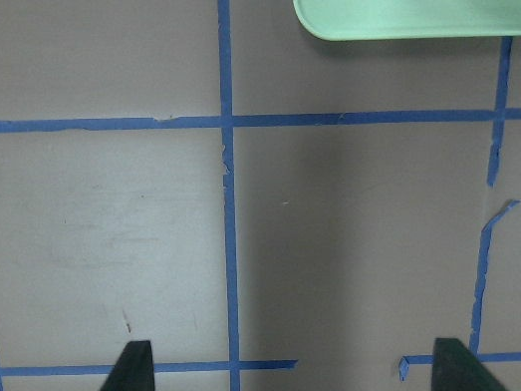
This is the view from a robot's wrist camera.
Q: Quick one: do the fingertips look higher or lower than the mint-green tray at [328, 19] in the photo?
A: lower
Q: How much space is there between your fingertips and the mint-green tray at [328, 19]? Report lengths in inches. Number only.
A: 12.5
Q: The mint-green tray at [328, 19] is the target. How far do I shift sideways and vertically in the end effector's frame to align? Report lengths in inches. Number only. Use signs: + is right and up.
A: [1.6, 6.6]
